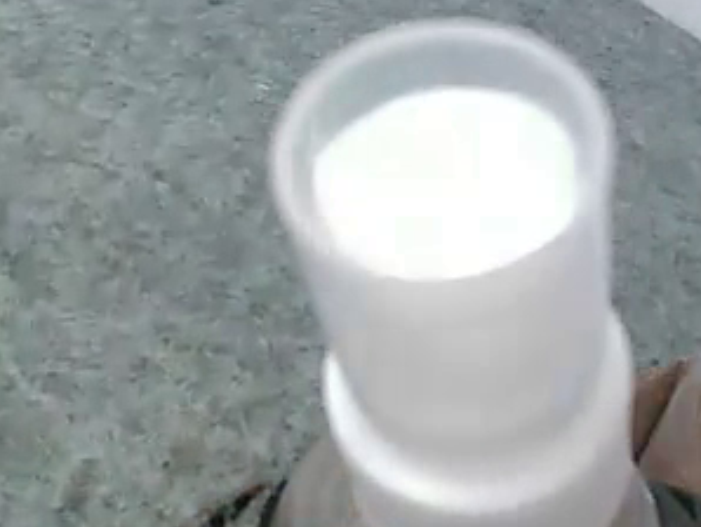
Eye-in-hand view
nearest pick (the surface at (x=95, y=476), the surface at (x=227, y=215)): surface at (x=95, y=476)
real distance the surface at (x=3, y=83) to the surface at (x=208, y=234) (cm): 8.1
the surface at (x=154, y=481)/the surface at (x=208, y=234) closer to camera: surface at (x=154, y=481)
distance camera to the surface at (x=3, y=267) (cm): 28.0
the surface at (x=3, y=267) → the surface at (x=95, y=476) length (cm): 6.6
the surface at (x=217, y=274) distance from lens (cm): 28.5
